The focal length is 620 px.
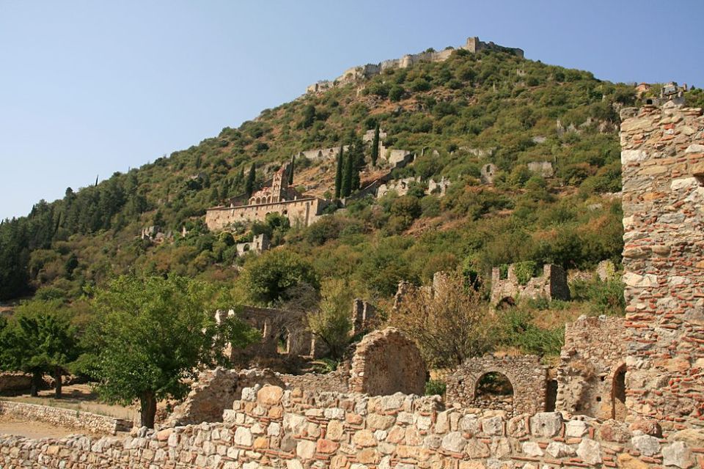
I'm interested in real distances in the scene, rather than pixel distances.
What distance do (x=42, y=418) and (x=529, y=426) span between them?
66.1ft

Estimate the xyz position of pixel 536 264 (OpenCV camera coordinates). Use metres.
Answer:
(11.79, 1.90, 39.34)

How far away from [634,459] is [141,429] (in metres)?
6.31

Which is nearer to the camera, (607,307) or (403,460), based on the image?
(403,460)

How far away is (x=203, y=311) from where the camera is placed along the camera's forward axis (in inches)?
866

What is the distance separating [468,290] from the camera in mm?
30516

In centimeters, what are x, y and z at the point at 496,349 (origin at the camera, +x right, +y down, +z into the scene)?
(610, 486, 2605)

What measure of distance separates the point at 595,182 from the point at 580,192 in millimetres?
1822

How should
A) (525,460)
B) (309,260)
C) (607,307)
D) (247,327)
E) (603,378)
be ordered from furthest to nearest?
(309,260) > (607,307) > (247,327) > (603,378) > (525,460)

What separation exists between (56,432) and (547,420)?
17.7 m

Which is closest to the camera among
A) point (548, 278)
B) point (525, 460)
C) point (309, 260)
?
point (525, 460)

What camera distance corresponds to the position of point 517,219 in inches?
2232

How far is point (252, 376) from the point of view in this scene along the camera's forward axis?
11953 mm

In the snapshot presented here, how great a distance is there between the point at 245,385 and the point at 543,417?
7985 mm

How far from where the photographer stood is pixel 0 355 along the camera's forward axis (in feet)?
105

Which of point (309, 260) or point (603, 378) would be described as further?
point (309, 260)

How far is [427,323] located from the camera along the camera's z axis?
24.6 metres

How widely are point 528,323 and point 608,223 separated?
17.6 meters

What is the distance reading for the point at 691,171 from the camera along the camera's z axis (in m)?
6.93

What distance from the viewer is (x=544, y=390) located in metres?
15.7

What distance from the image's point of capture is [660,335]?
262 inches

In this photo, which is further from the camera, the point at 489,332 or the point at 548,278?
the point at 548,278

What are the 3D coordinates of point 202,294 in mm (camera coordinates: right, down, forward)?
(-5347, 2168, 22062)
